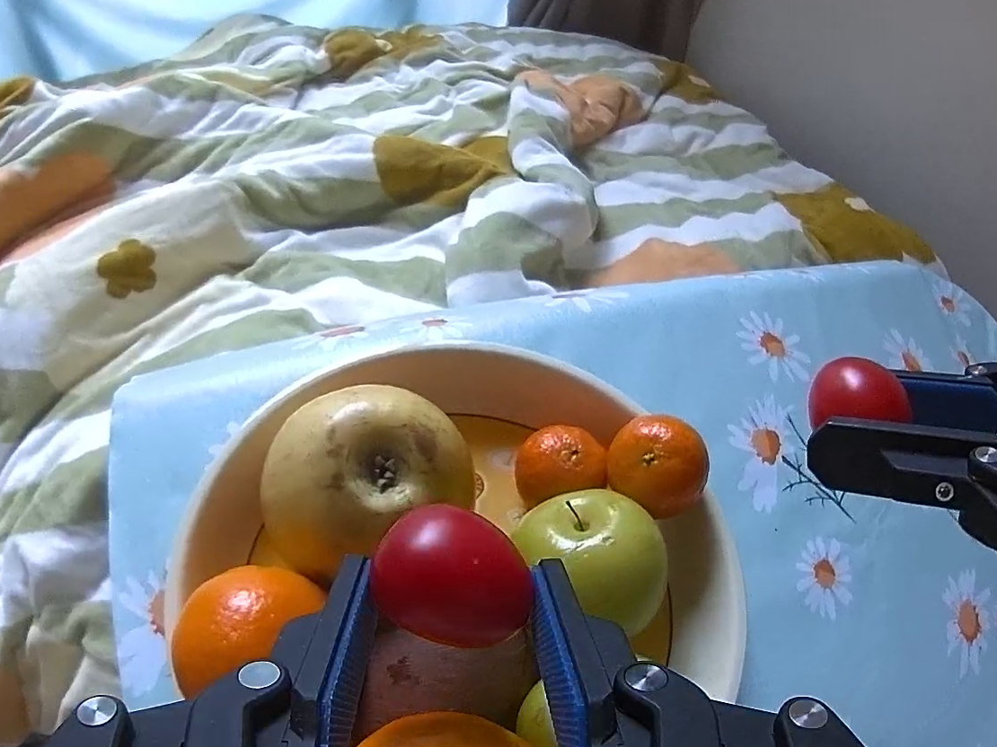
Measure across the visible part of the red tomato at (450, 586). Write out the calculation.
True size ≈ 2.7 cm
Edge pixels: (429, 639), (479, 515)
Size in the image = √((479 − 429)² + (639 − 515)²) = 134 px
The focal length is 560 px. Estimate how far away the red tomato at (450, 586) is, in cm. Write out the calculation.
Distance = focal length × true size ÷ size in the image = 560 × 2.7 ÷ 134 = 11.3 cm
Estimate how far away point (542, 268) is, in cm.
47.6
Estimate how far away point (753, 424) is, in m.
0.258
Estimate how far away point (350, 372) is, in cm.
20.9
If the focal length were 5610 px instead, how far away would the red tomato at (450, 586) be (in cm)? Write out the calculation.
Distance = focal length × true size ÷ size in the image = 5610 × 2.7 ÷ 134 = 113.0 cm
